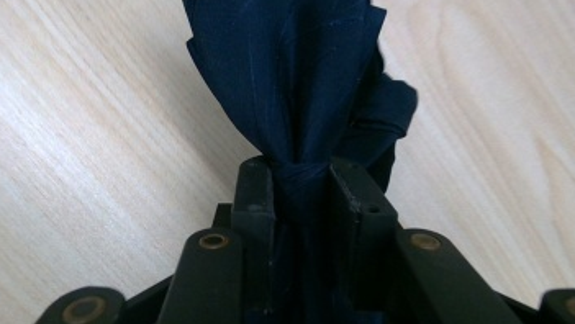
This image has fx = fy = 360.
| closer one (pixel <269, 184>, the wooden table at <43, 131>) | Pixel <269, 184> |
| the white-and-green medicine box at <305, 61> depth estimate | Not in frame |
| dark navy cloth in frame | Yes |
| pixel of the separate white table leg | Not in this picture |
